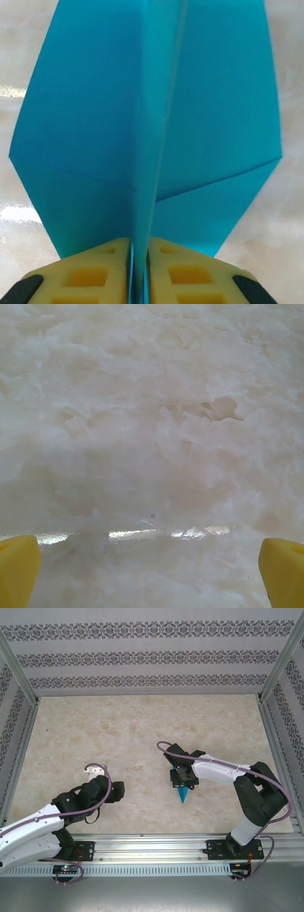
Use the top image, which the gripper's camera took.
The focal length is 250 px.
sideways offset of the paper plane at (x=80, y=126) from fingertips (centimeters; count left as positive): 2
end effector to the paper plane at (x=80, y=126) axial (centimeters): 2
